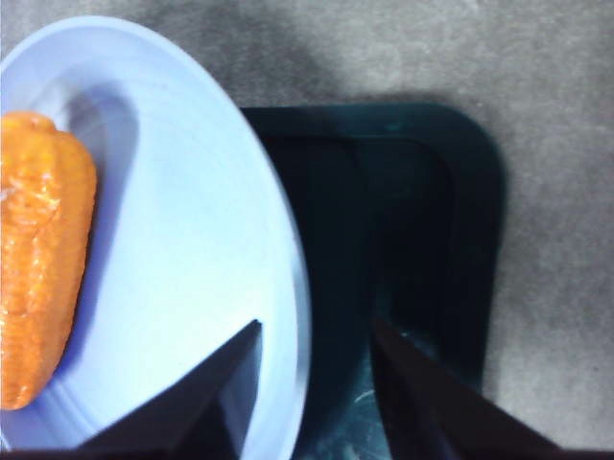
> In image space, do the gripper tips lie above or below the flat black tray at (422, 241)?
Below
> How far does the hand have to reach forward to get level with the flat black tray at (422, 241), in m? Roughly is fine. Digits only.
0.01
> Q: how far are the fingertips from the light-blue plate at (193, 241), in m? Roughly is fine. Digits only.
0.07
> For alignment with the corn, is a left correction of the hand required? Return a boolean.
True
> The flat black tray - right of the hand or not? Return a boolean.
True
